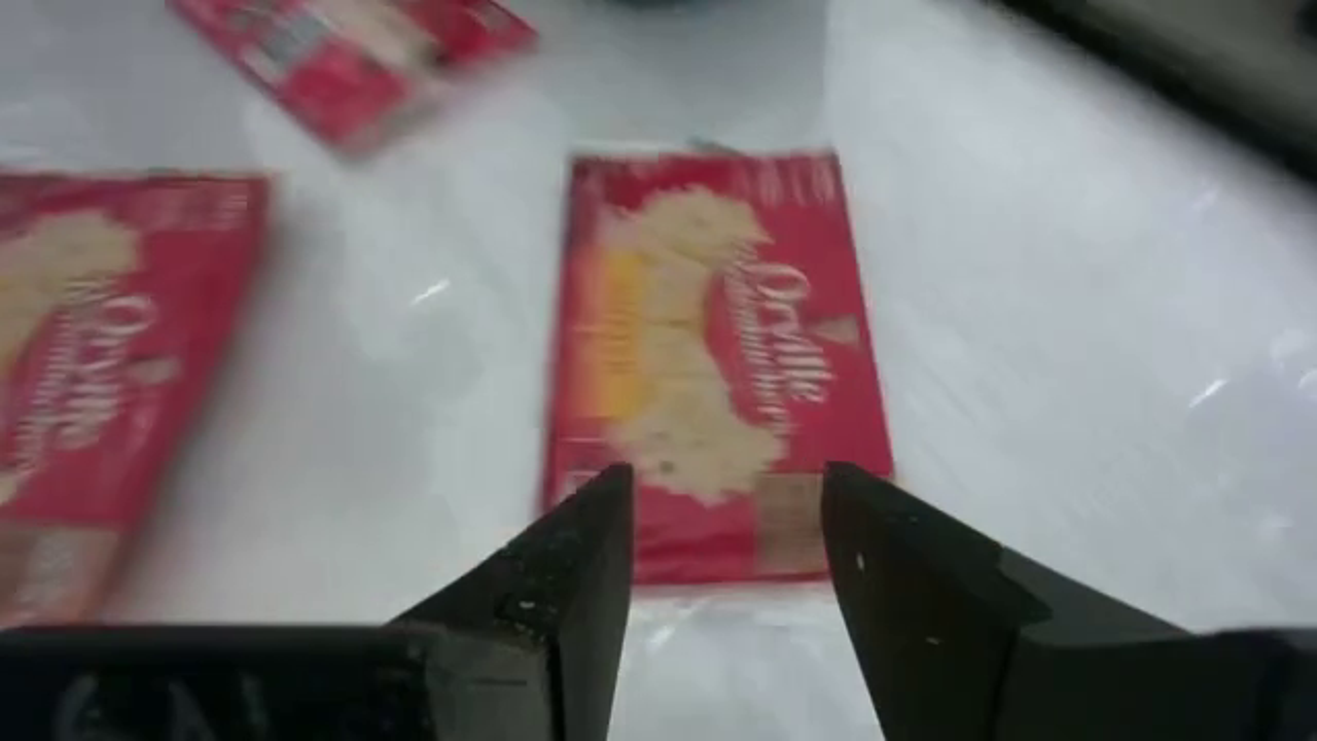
- the popcorn bag at column 715, row 377 real width: 10 centimetres
- depth reading for the popcorn bag at column 715, row 377: 20 centimetres
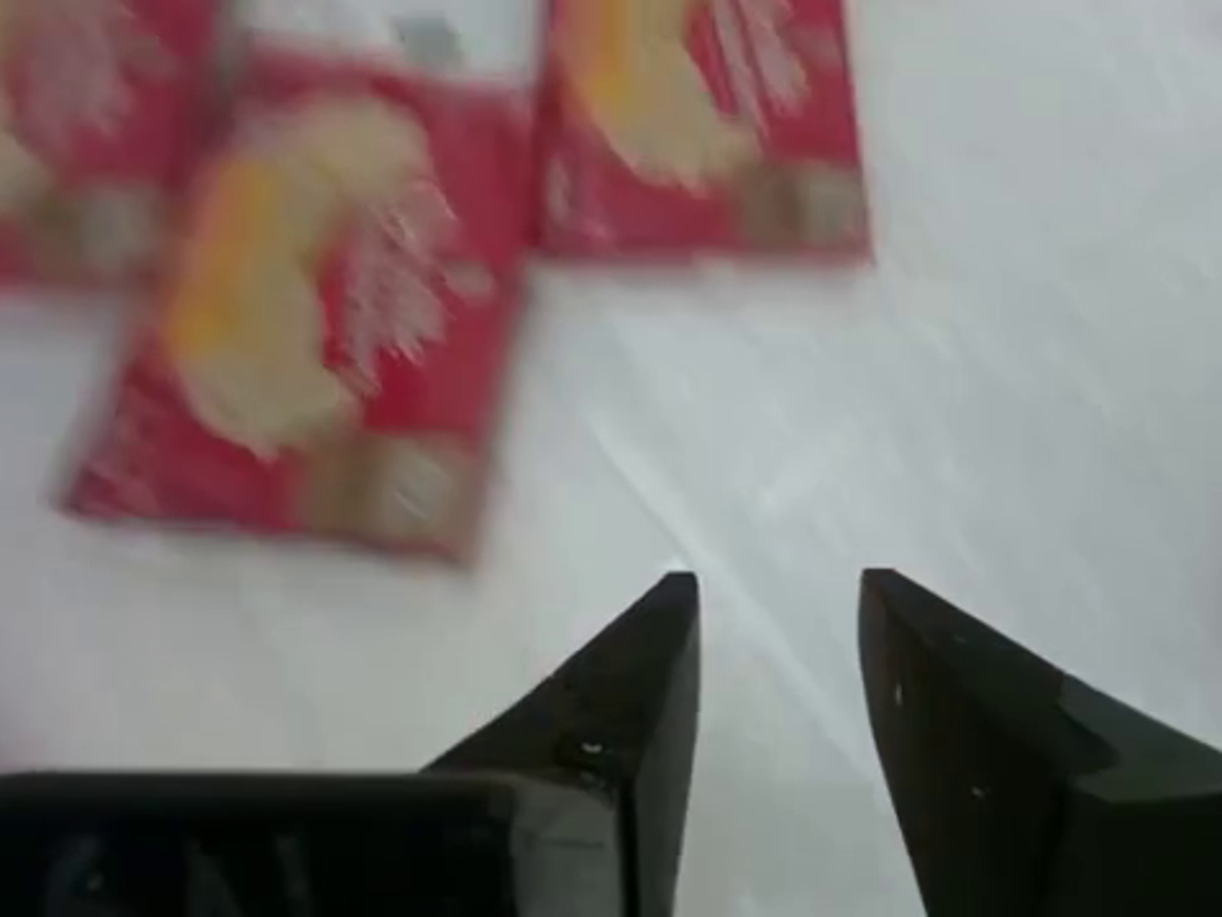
- depth reading for the popcorn bag at column 313, row 375: 22 centimetres
